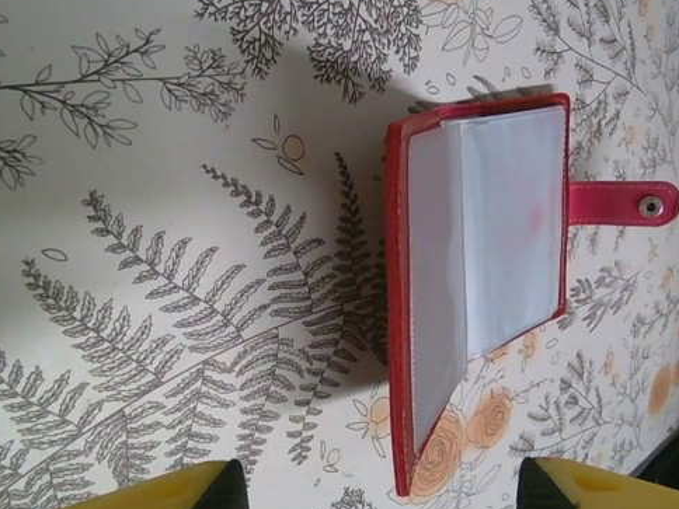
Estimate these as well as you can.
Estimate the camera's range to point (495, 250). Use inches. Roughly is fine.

Roughly 8 inches from the viewpoint.

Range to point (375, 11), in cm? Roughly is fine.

That's 17 centimetres.

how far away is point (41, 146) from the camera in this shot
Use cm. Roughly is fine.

Maybe 12 centimetres.

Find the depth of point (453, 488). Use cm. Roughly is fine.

Depth: 24 centimetres.

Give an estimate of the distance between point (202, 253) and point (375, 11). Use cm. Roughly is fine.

Straight line: 9 centimetres.

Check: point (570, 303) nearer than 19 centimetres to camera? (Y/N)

N

